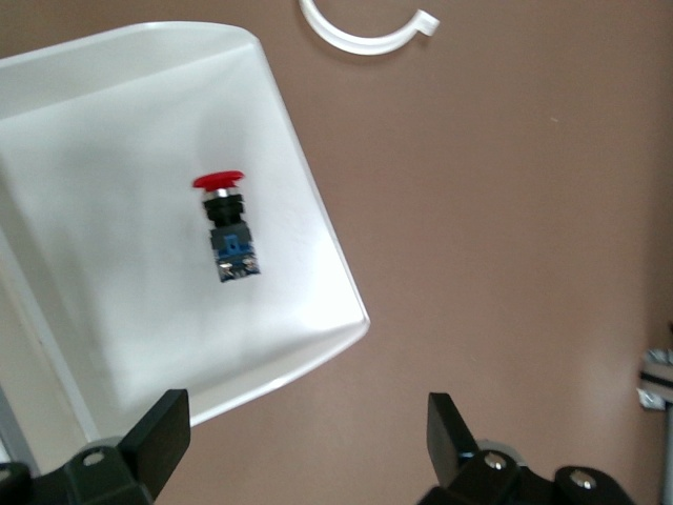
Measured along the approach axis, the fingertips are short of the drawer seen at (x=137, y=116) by 174 millimetres.
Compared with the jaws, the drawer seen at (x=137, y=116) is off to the left.
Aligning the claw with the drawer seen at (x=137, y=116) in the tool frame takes 146 millimetres left and 149 millimetres up.
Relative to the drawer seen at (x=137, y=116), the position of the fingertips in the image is lower.
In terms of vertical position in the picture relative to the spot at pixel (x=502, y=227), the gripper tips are further down.
